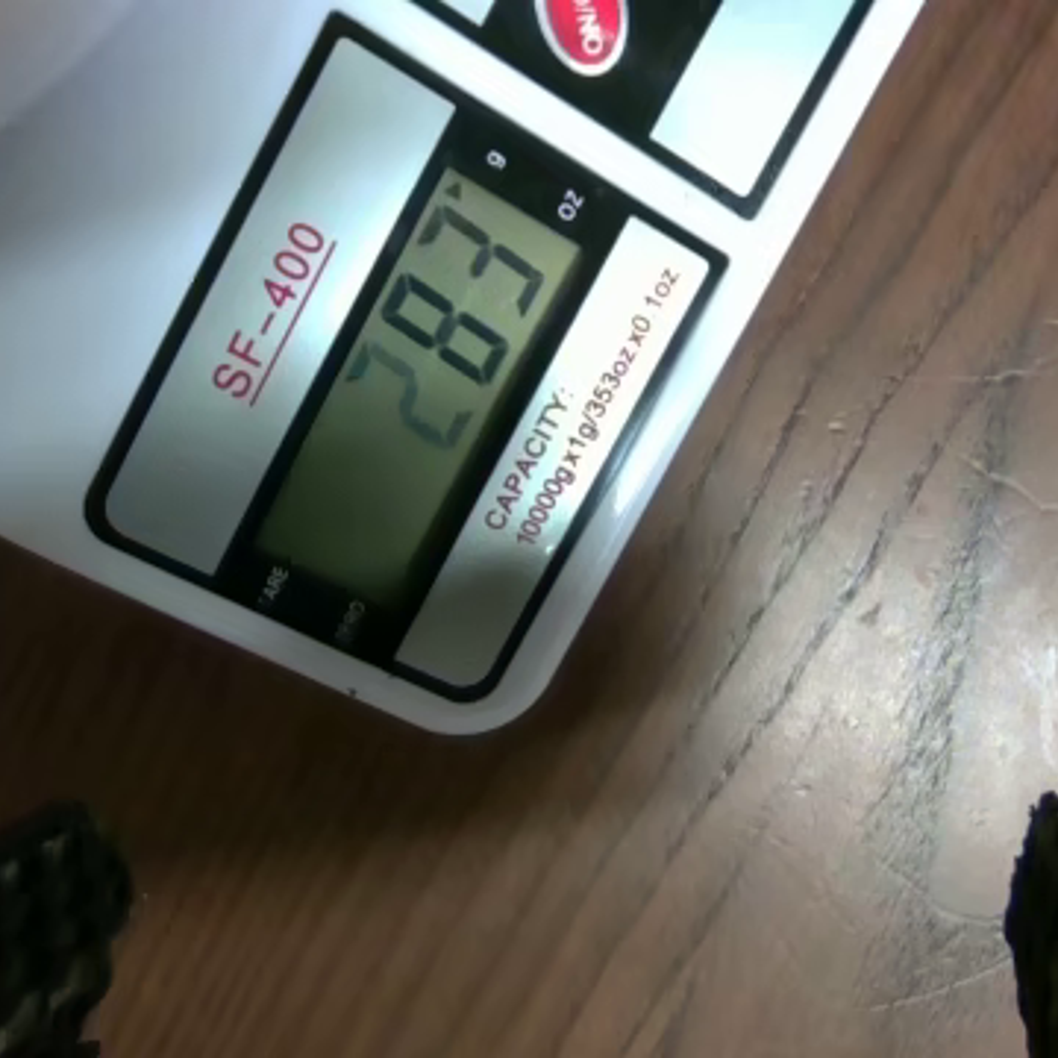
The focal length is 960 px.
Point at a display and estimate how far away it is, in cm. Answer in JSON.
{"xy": [436, 357], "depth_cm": 12.1}
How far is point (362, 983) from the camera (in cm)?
15.1
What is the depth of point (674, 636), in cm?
14.8
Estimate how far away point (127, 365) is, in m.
0.12
